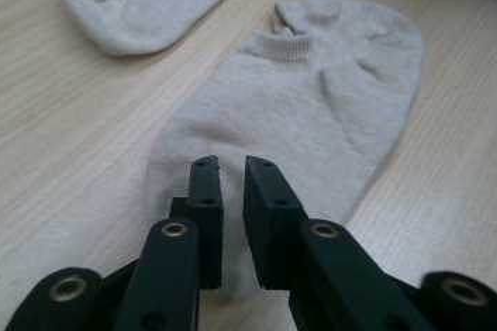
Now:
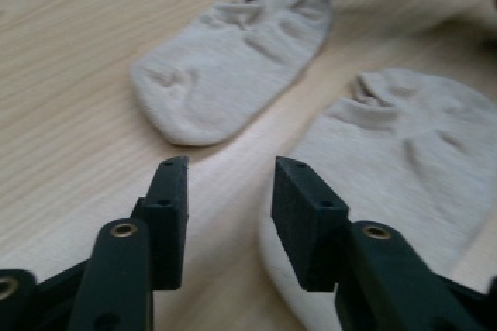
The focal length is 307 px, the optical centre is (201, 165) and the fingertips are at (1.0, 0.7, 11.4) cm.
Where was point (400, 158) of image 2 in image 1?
[313, 91]
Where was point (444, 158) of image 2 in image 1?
[358, 87]
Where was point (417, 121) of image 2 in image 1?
[335, 51]
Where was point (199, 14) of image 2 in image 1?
out of view
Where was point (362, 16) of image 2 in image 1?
out of view
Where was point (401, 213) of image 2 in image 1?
[312, 148]
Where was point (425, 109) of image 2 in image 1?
[345, 36]
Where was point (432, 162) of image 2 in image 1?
[346, 92]
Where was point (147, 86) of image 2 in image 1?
[81, 4]
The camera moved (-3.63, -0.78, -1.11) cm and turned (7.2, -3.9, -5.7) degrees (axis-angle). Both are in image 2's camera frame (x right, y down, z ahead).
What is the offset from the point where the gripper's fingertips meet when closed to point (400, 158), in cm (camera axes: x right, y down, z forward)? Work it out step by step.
Same point in image 1: (313, 91)
Lens distortion: small
Without the rotation = (313, 91) rotated by (-7.2, 3.9, 5.7) degrees = (340, 142)
Shift in x = 340 - 400 = -60 px
Pixels from centre = 340 - 201 = 139 px
Depth = (focal length * move right - pixels from centre * move ahead) / shift = (307 * (-3.63) - 139 * (-1.11)) / (-60) = (-1114.41 - (-154.29)) / (-60) = -960.12 / (-60) = 16.0 cm
Right of the camera = (x - centre x) * depth / focal length = (400 - 201) * 16.0 / 307 = 10.4 cm
Down from the camera = (y - centre y) * depth / focal length = (158 - 165) * 16.0 / 307 = -0.4 cm
Offset = (right, down, depth) - fingertips = (10.4, -0.4, 16.0) - (1.0, 0.7, 11.4) = (9.4, -1.1, 4.6) cm
Between the fingers? no
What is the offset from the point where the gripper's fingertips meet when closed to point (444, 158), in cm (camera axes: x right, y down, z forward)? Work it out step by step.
Same point in image 1: (358, 87)
Lens distortion: small
Without the rotation = (358, 87) rotated by (-7.2, 3.9, 5.7) degrees = (387, 142)
Shift in x = 387 - 444 = -57 px
Pixels from centre = 387 - 201 = 186 px
Depth = (focal length * move right - pixels from centre * move ahead) / shift = (307 * (-3.63) - 186 * (-1.11)) / (-57) = (-1114.41 - (-206.46)) / (-57) = -907.95 / (-57) = 15.9 cm
Right of the camera = (x - centre x) * depth / focal length = (444 - 201) * 15.9 / 307 = 12.6 cm
Down from the camera = (y - centre y) * depth / focal length = (158 - 165) * 15.9 / 307 = -0.4 cm
Offset = (right, down, depth) - fingertips = (12.6, -0.4, 15.9) - (1.0, 0.7, 11.4) = (11.6, -1.1, 4.5) cm
Between the fingers? no
